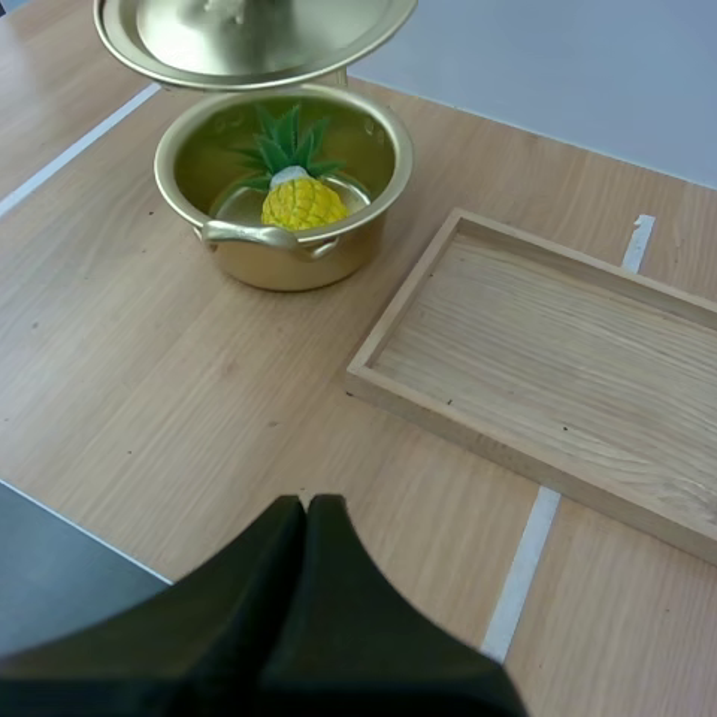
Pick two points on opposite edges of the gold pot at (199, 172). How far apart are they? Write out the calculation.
Real size ≈ 14.7 cm
Opposite edges: (169, 203), (410, 174)
Size in the image = √((410 - 169)² + (203 - 174)²) = 243 px
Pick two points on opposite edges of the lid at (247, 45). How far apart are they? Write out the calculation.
Real size ≈ 13.8 cm
Opposite edges: (106, 45), (378, 45)
Size in the image = 378 - 106 = 272 px
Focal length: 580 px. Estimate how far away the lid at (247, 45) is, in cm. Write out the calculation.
Depth = focal length × real size / size in the image = 580 × 13.8 / 272 = 29.4 cm
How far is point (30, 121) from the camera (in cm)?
50.6
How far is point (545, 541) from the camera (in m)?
0.310
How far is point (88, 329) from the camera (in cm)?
38.3
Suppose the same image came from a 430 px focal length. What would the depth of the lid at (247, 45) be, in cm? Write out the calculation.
Depth = focal length × real size / size in the image = 430 × 13.8 / 272 = 21.8 cm
